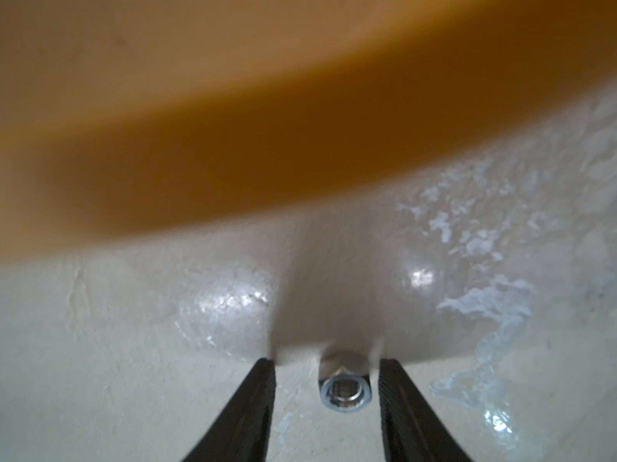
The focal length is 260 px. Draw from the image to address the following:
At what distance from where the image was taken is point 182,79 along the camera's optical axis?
7.3 centimetres

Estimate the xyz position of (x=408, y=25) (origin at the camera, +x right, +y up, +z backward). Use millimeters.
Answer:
(26, 49, -64)

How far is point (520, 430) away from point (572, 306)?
0.06 metres

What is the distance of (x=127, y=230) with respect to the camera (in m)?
0.09

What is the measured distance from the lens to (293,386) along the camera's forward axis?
4.25 inches

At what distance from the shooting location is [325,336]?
98 millimetres

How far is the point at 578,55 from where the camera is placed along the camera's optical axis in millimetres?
63

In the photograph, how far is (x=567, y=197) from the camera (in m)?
0.07

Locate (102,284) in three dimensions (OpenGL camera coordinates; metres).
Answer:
(-0.073, -0.018, -0.099)

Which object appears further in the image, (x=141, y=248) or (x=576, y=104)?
(x=141, y=248)

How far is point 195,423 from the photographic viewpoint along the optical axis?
119mm

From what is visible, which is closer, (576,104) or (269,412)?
(576,104)

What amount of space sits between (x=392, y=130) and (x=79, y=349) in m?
0.14

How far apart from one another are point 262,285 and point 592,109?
110mm

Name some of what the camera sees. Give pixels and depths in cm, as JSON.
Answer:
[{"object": "box wall", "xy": [281, 119], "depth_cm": 7.5}, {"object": "desktop", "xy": [80, 380], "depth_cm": 11.5}]

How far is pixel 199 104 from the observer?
75mm

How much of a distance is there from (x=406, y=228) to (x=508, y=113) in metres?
0.04
